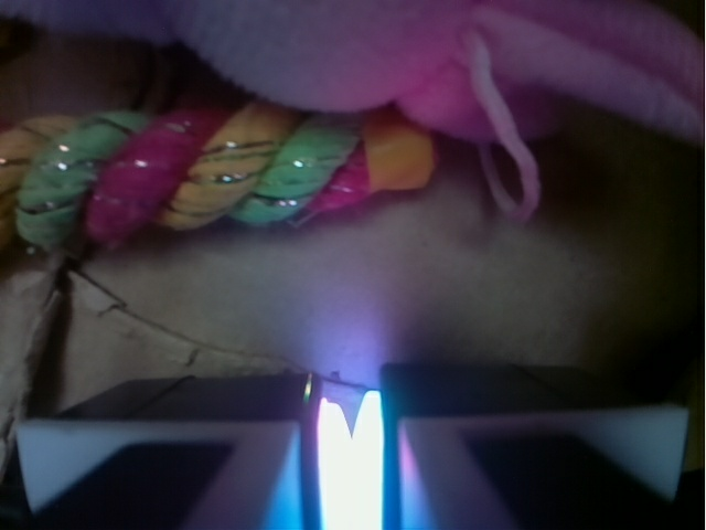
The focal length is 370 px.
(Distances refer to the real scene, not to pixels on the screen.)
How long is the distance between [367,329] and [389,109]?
0.04 m

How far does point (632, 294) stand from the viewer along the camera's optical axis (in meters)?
0.07

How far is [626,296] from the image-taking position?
6.5 centimetres

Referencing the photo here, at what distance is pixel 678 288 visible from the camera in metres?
0.06

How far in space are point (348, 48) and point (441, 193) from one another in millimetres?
37

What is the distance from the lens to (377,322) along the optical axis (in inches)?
2.57

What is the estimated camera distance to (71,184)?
0.04 m

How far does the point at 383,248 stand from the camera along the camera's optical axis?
0.06 m

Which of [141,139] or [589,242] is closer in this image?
[141,139]

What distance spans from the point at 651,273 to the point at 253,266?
7.4 cm

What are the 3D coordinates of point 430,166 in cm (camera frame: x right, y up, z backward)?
(1.4, 1.5, -5.2)

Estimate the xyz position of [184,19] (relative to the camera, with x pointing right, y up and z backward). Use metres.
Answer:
(-0.013, 0.022, -0.030)

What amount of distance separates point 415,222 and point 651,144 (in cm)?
4.6

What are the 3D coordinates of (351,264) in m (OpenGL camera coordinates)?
(0.003, 0.001, -0.064)

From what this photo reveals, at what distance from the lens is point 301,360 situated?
65 mm

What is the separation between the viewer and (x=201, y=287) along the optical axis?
0.209 ft

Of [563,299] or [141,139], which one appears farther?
[563,299]

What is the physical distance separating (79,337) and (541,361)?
85mm

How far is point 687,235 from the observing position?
63 millimetres
